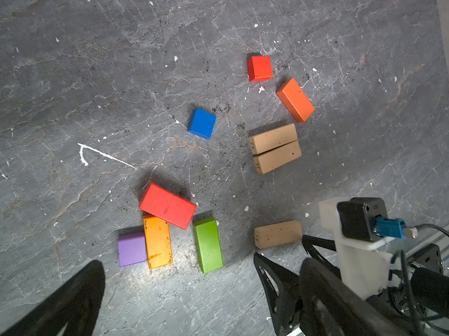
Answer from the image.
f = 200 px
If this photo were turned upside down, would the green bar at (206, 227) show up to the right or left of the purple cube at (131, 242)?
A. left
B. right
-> A. left
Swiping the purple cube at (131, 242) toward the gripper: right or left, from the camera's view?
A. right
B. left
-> A. right
